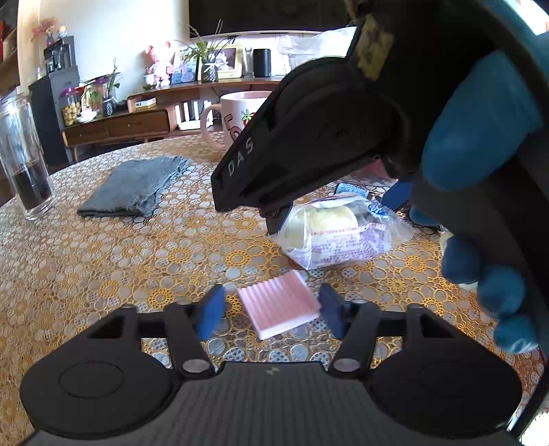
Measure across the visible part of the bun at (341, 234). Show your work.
Actual size: about 4.7 cm
Endpoints: (330, 196), (350, 262)
Size in pixels = sqrt((350 - 330)^2 + (262 - 196)^2) = 69 px
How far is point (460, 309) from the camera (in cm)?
14.8
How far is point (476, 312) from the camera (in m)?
0.144
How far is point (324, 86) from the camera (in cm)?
6.7
